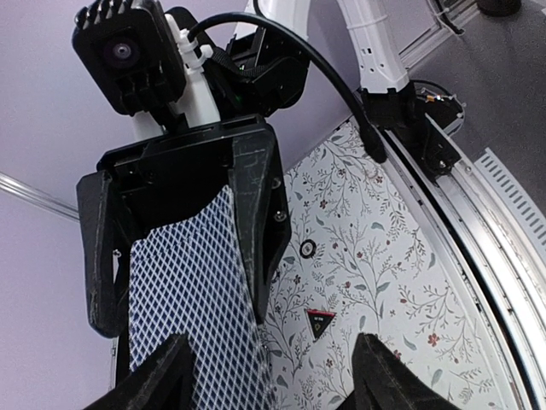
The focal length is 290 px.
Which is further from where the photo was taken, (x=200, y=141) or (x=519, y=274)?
(x=519, y=274)

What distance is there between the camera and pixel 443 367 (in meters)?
0.32

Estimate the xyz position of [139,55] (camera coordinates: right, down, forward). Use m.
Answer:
(-0.053, -0.058, 0.099)

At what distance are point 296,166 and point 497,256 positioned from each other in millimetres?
487

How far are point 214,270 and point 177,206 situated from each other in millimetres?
63

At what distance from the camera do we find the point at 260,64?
220mm

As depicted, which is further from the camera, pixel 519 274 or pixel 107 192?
pixel 519 274

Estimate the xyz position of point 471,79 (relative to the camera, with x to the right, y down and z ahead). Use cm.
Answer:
(38.8, -23.5, 43.7)

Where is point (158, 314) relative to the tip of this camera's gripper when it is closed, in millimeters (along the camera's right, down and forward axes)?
(-44, -8, 7)

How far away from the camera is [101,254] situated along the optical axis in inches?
4.19

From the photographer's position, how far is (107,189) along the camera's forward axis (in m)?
0.12

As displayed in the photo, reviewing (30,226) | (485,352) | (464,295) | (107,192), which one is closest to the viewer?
(107,192)

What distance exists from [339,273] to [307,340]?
13.7 cm

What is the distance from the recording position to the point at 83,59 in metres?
0.09

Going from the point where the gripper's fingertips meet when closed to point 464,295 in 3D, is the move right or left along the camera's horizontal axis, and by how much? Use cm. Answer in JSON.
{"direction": "right", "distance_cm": 27.8}

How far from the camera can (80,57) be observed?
9.0 centimetres

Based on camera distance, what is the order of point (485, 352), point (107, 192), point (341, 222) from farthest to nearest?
point (341, 222), point (485, 352), point (107, 192)

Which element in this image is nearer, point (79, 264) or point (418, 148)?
point (418, 148)

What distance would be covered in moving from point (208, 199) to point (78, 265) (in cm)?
71.9

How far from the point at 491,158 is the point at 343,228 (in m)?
0.30

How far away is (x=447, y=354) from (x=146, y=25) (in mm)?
471

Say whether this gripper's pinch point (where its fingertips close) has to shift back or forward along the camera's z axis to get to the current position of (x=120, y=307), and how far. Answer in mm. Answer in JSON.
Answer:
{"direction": "forward", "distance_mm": 18}

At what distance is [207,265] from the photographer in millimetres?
106

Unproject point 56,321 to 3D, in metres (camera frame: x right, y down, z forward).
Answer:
(-0.508, 0.285, 0.521)

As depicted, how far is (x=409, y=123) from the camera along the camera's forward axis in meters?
0.40

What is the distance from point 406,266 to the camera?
1.386ft

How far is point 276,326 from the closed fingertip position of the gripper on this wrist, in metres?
0.50
